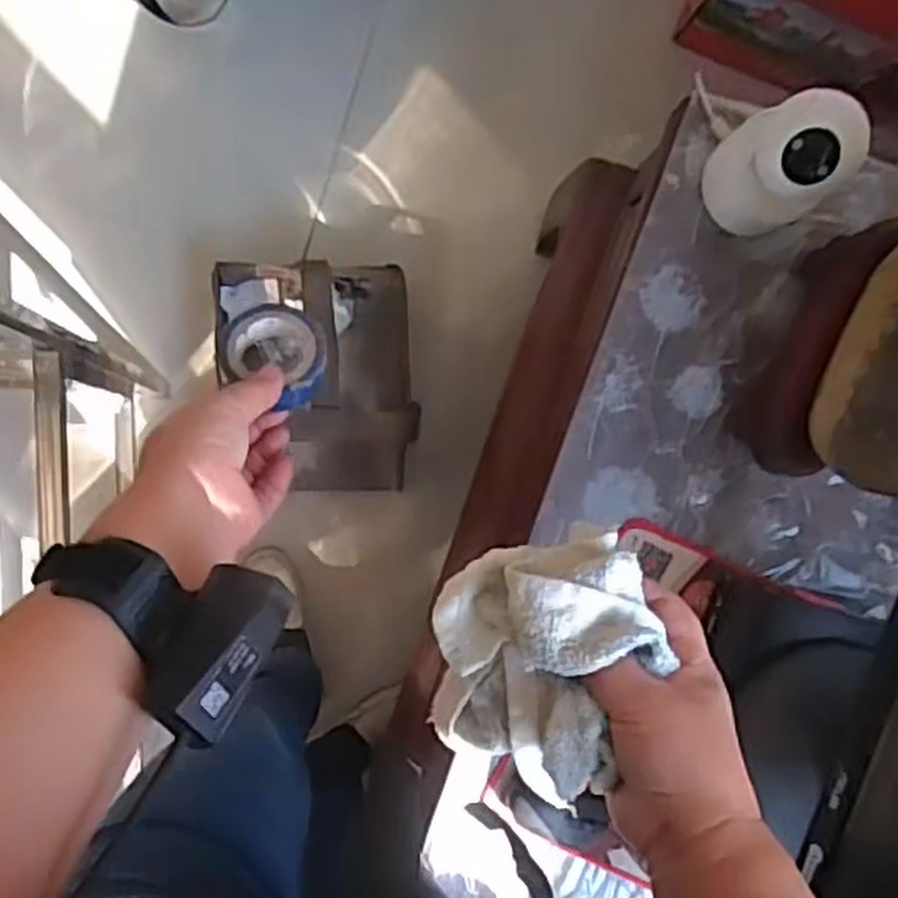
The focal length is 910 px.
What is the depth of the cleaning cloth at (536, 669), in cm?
44.6
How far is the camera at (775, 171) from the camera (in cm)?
69.1
